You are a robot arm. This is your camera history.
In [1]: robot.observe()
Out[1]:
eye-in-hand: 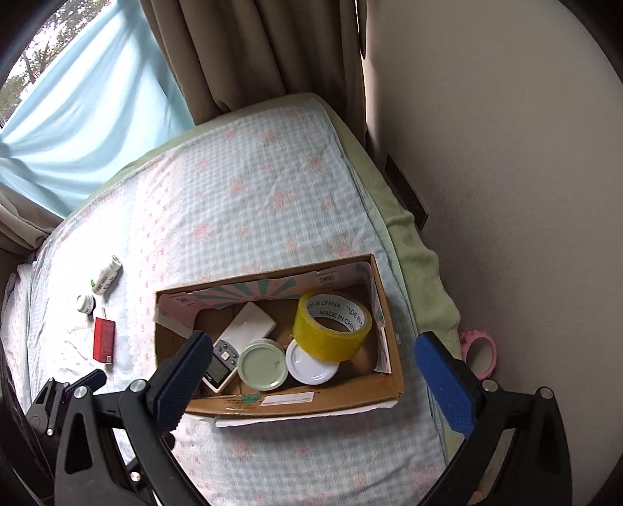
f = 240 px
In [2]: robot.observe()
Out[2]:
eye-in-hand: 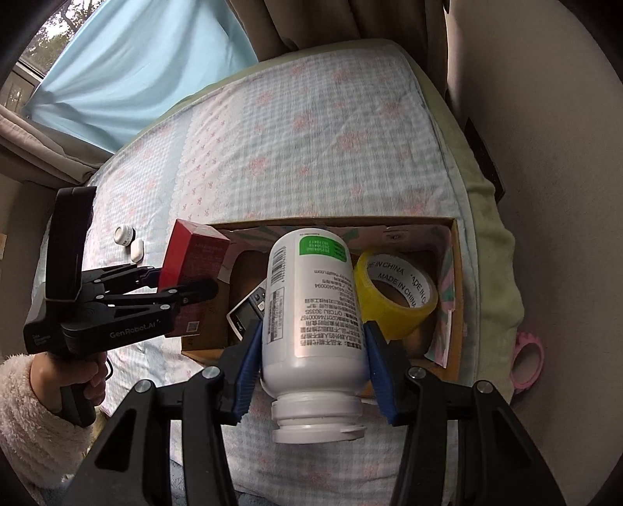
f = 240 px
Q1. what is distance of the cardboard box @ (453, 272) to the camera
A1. 0.185 meters

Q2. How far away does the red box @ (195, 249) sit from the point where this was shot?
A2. 0.161 meters

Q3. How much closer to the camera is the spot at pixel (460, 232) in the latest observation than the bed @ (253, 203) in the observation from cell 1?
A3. 0.169 meters

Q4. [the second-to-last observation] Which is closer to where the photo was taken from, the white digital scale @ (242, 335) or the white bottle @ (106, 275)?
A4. The white digital scale

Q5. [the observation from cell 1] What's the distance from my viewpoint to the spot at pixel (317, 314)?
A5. 0.308 meters

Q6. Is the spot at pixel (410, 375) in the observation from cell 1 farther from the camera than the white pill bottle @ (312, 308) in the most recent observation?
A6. Yes

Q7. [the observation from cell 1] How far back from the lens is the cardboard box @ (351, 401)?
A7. 0.206 meters

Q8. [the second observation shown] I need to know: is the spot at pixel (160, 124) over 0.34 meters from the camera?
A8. Yes

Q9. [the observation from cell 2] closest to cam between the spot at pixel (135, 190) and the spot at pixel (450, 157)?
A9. The spot at pixel (450, 157)

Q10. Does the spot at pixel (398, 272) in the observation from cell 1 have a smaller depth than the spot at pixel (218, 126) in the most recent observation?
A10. Yes

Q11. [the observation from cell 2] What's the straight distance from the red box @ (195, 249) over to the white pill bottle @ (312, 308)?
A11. 0.115 meters

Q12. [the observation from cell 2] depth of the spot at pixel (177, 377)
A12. 0.357 meters

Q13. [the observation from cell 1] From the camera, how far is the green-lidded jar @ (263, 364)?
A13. 0.282 meters

